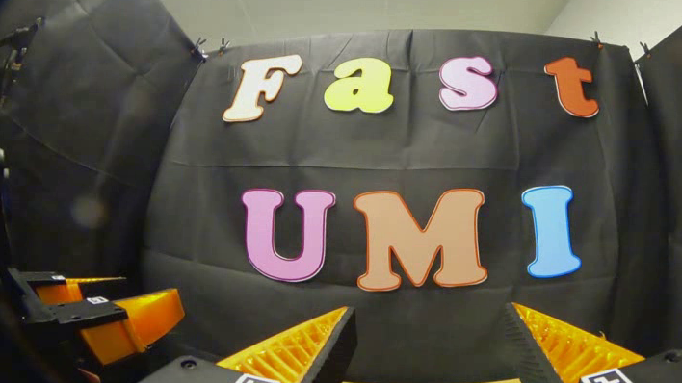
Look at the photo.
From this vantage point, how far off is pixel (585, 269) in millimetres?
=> 711
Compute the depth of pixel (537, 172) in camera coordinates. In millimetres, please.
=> 834
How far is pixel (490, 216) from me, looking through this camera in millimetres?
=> 831
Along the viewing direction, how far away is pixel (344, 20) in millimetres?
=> 2332
